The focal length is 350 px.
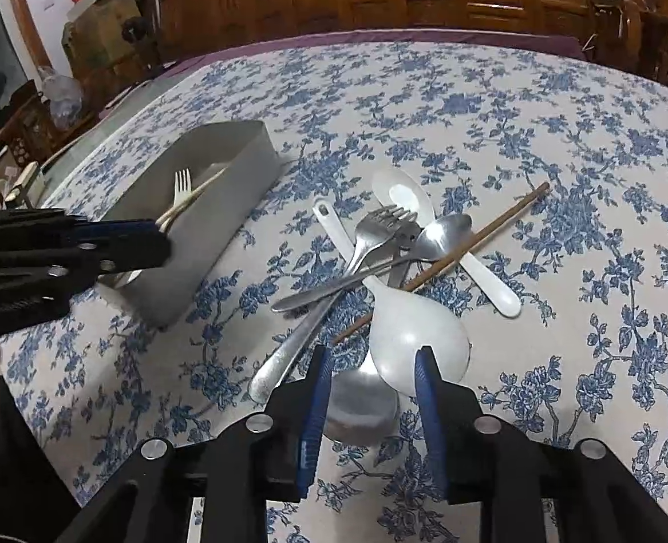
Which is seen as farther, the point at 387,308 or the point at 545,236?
the point at 545,236

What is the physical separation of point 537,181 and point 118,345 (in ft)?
1.264

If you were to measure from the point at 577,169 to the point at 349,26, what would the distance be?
1240mm

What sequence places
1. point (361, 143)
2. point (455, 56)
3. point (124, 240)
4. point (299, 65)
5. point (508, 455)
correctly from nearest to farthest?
point (508, 455)
point (124, 240)
point (361, 143)
point (455, 56)
point (299, 65)

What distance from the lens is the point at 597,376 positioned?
6.12 inches

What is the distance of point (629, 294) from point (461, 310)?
0.124 meters

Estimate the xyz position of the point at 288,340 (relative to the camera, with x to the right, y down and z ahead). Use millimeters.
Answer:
(-29, 44, 220)

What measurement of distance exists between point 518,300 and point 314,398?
15.2cm

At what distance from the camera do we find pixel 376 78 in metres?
0.461

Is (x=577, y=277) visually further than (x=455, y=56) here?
No

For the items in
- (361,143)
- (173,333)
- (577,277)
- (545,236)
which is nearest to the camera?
(577,277)

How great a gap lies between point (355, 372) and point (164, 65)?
2.106 metres

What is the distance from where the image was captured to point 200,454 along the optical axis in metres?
0.074

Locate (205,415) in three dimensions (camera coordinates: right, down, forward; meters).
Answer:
(-0.084, 0.091, 0.202)

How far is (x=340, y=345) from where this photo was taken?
8.39 inches

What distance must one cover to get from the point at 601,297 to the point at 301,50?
73.4cm

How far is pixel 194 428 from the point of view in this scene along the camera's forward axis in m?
0.198

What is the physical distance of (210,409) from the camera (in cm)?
20.4

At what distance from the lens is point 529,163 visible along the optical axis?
0.911 ft

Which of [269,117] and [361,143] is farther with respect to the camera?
[269,117]

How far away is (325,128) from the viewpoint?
38.7 cm

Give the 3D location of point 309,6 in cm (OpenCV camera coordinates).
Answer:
(-13.5, -108.7, 115.0)

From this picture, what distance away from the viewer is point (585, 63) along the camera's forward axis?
42.1 centimetres
